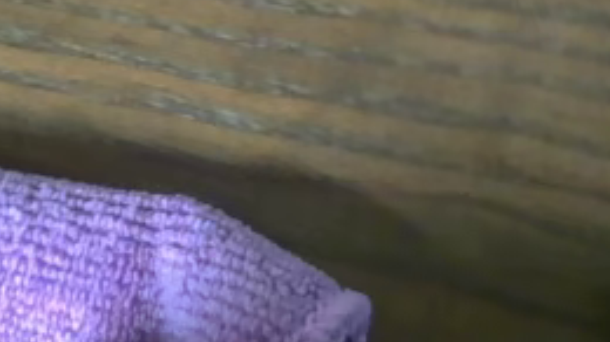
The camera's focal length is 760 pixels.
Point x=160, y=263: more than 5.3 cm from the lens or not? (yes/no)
yes

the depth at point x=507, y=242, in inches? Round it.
4 in

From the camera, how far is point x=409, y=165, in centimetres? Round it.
11 cm

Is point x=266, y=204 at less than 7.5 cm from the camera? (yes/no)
no

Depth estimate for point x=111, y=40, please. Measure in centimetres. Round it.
12 cm

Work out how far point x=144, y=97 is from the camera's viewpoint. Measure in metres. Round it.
0.12 m

